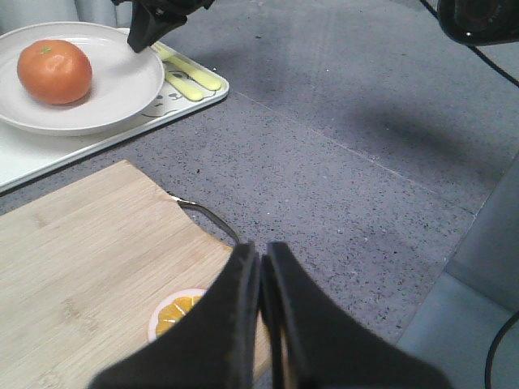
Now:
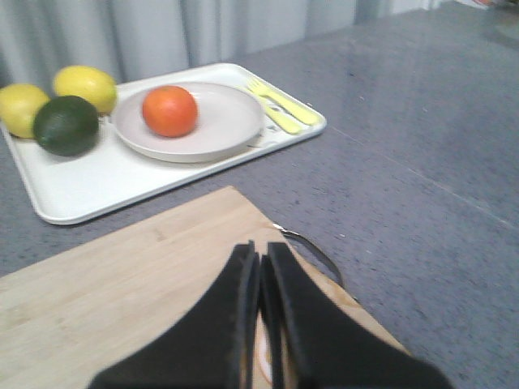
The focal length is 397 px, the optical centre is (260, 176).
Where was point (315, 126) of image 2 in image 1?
[219, 92]
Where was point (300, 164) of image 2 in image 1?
[202, 131]
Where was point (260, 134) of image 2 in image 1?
[160, 103]
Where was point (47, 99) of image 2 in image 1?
out of view
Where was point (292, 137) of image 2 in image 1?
[194, 104]
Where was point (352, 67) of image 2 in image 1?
[258, 30]
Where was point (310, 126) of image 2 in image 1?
[214, 91]
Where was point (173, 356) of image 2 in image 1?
on the gripper
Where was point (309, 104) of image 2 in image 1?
[212, 68]
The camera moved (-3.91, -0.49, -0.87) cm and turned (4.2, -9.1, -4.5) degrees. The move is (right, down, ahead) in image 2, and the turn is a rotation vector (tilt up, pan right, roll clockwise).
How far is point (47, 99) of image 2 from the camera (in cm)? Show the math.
Match in image 1: out of view, so can't triangulate
Depth by eye ~ 50.3 cm
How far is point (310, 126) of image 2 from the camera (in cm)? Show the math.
Match in image 1: (214, 91)
Lens distortion: small
Without the rotation = (214, 91) rotated by (-4.2, 9.1, 4.5) degrees = (283, 121)
Disparity in x = 283 - 310 = -27 px
Pixels from centre = 283 - 260 = 23 px
Depth = (focal length * move right - pixels from centre * move ahead) / disparity = (397 * (-3.91) - 23 * (-0.87)) / (-27) = (-1552.27 - (-20.01)) / (-27) = -1532.26 / (-27) = 56.8 cm
